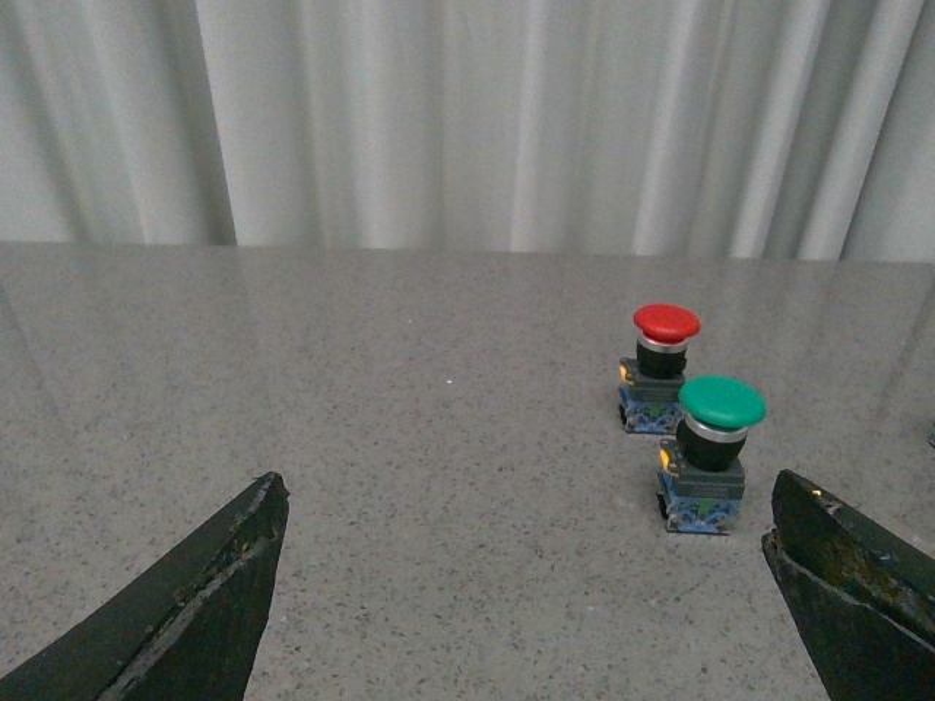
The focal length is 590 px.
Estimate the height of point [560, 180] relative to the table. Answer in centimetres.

It's 7.7 cm up.

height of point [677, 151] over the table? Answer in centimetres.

Its height is 11.2 cm.

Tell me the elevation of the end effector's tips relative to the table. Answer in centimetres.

I'd estimate 15.1 cm.

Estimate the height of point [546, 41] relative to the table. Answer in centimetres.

It's 21.1 cm up.

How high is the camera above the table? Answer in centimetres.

The camera is at 21.9 cm.

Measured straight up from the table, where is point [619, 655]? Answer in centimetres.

Its height is 0.0 cm.

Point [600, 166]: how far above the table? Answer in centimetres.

It's 9.2 cm up.

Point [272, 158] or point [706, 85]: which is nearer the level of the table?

Point [272, 158] is lower.

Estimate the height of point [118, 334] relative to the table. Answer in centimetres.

Its height is 0.0 cm.

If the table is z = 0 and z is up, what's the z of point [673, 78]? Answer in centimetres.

It's 18.2 cm up.

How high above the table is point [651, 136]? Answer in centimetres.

It's 12.6 cm up.

